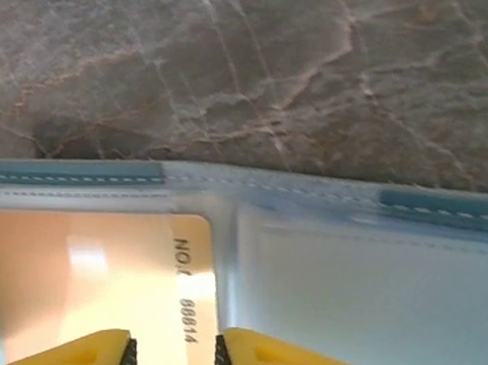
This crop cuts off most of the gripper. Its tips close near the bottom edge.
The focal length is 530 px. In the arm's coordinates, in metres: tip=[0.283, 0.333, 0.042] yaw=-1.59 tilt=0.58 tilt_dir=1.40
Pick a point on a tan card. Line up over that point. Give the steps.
Tan card: pixel (70, 275)
Spot straight below the gripper: (219, 304)
Offset right in the image ≈ -0.033 m
Offset up in the image ≈ -0.001 m
Image right, in the arm's axes = (cos(yaw), sin(yaw)) = (cos(-1.59), sin(-1.59)) = (-0.019, -1.000)
Image up, in the arm's axes = (-sin(yaw), cos(yaw)) = (1.000, -0.019)
Move = offset right × image right + offset up × image up = -0.033 × (-0.019, -1.000) + (-0.001) × (1.000, -0.019) = (0.000, 0.033) m
Goal = tip + move = (0.283, 0.333) + (0.000, 0.033) = (0.283, 0.366) m
Distance to move = √(0.000² + 0.033²) = 0.033 m
Lined up before moving (within 0.02 m)? 0.033 ≥ 0.02, so no
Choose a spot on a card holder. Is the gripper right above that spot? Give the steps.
Card holder: pixel (458, 295)
Spot straight below the gripper: (219, 304)
Offset right in the image ≈ 0.041 m
Offset up in the image ≈ 0.015 m
Image right, in the arm's axes = (cos(yaw), sin(yaw)) = (cos(-1.59), sin(-1.59)) = (-0.019, -1.000)
Image up, in the arm's axes = (-sin(yaw), cos(yaw)) = (1.000, -0.019)
Move = offset right × image right + offset up × image up = 0.041 × (-0.019, -1.000) + 0.015 × (1.000, -0.019) = (0.014, -0.041) m
Goal = tip + move = (0.283, 0.333) + (0.014, -0.041) = (0.297, 0.292) m
Distance to move = √(0.014² + (-0.041)²) = 0.043 m
Lined up (within 0.02 m)? 0.043 ≥ 0.02, so no
